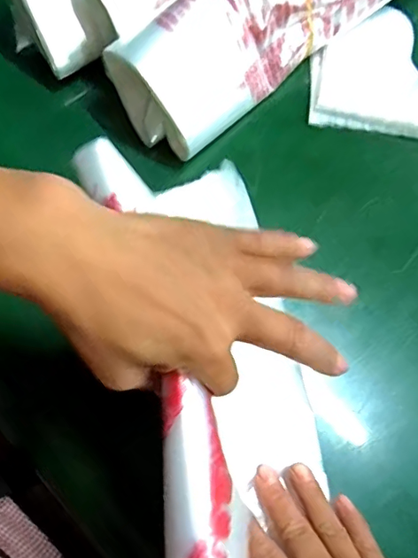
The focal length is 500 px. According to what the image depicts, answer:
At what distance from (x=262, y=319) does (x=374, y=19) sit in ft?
1.150

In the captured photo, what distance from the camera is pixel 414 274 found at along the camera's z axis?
412 mm

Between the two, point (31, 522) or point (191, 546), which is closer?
point (191, 546)

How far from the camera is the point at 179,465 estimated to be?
0.233 metres

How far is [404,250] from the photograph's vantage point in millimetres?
418

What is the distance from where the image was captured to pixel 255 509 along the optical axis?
0.321 metres

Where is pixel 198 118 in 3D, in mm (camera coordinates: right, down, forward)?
(-11, -121, 409)

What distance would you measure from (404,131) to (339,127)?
5.1 centimetres

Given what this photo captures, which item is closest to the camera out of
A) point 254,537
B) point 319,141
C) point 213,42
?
point 254,537

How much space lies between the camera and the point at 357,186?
0.437m

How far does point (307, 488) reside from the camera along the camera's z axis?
323 mm

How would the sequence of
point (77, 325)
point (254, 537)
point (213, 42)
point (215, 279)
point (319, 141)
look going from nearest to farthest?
point (77, 325) → point (215, 279) → point (254, 537) → point (213, 42) → point (319, 141)

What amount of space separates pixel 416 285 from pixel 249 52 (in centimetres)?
21.7

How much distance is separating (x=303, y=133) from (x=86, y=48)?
0.187 meters

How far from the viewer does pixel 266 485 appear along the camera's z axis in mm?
322

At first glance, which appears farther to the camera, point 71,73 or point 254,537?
point 71,73

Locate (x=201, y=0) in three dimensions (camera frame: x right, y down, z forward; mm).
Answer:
(-10, -196, 393)

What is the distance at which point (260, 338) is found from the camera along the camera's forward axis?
240 mm

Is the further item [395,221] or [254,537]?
[395,221]

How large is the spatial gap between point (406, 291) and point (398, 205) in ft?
0.238

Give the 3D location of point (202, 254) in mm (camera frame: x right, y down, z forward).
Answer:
(-5, -10, 234)

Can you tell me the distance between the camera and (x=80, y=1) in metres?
0.395

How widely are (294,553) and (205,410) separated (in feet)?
0.405
